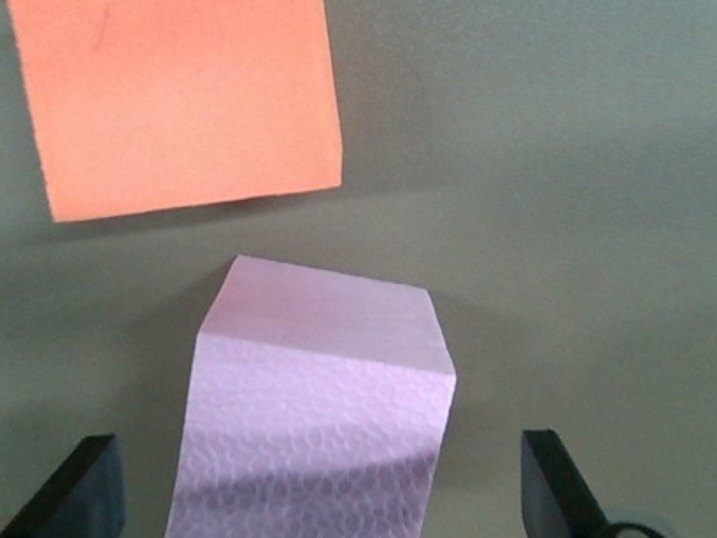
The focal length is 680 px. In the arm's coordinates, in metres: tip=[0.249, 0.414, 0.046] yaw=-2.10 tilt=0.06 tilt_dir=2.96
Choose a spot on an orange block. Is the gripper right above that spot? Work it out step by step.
Orange block: pixel (167, 83)
Where the gripper would land: (323, 442)
Gap right in the image ≈ -0.031 m
Gap up in the image ≈ 0.086 m
Image right, in the arm's axes = (cos(yaw), sin(yaw)) = (cos(-2.10), sin(-2.10)) = (-0.505, -0.863)
Image up, in the arm's axes = (-sin(yaw), cos(yaw)) = (0.863, -0.505)
Move = gap right × image right + gap up × image up = -0.031 × (-0.505, -0.863) + 0.086 × (0.863, -0.505) = (0.090, -0.017) m
Goal = tip + move = (0.249, 0.414) + (0.090, -0.017) = (0.339, 0.397) m
Length of the move = √(0.090² + (-0.017)²) = 0.092 m
Lined up (within 0.02 m)? 0.092 ≥ 0.02, so no
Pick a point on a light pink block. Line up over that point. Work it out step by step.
Light pink block: pixel (309, 423)
Where the gripper would land: (323, 442)
Gap right in the image ≈ -0.002 m
Gap up in the image ≈ 0.010 m
Image right, in the arm's axes = (cos(yaw), sin(yaw)) = (cos(-2.10), sin(-2.10)) = (-0.505, -0.863)
Image up, in the arm's axes = (-sin(yaw), cos(yaw)) = (0.863, -0.505)
Move = gap right × image right + gap up × image up = -0.002 × (-0.505, -0.863) + 0.010 × (0.863, -0.505) = (0.010, -0.003) m
Goal = tip + move = (0.249, 0.414) + (0.010, -0.003) = (0.259, 0.411) m
Length of the move = √(0.010² + (-0.003)²) = 0.010 m
Lined up before moving (within 0.02 m)? 0.010 < 0.02, so yes
